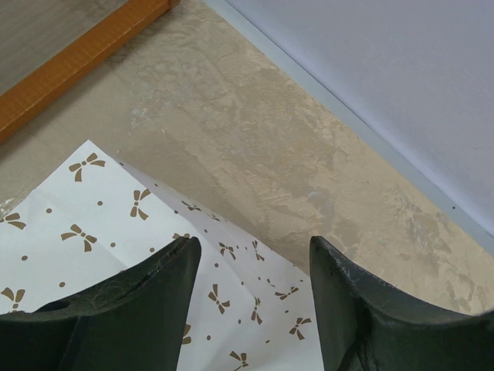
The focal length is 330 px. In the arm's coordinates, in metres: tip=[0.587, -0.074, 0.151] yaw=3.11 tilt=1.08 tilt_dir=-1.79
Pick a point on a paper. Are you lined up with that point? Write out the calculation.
Paper: at (101, 216)
Going straight down, the gripper lands at: (222, 246)
Gap right in the picture ~ -0.070 m
Gap up in the picture ~ 0.015 m
Picture right, in the arm's axes = (cos(yaw), sin(yaw)) = (cos(3.11), sin(3.11)) = (-1.000, 0.032)
Picture up, in the arm's axes = (-sin(yaw), cos(yaw)) = (-0.032, -1.000)
Move = gap right * picture right + gap up * picture up = -0.070 * (-1.000, 0.032) + 0.015 * (-0.032, -1.000) = (0.070, -0.017) m
New position = tip + move = (0.587, -0.074) + (0.070, -0.017) = (0.657, -0.091) m
Length of the move = sqrt(0.070**2 + (-0.017)**2) = 0.072 m
Lined up (within 0.02 m)? 0.072 >= 0.02, so no
